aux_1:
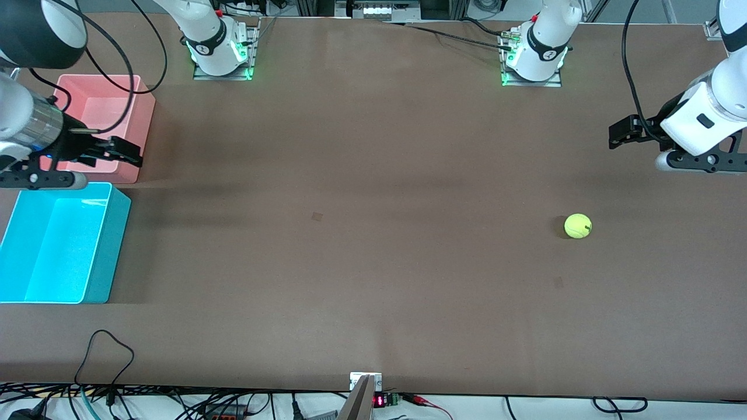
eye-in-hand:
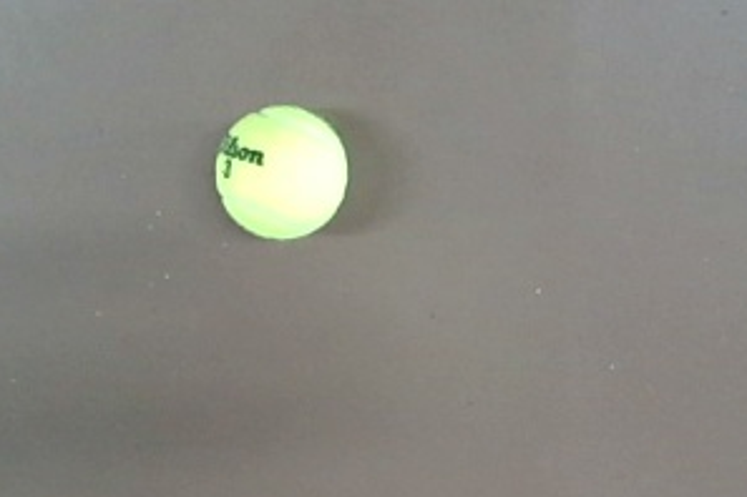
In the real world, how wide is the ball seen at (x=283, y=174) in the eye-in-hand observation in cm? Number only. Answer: 6.7
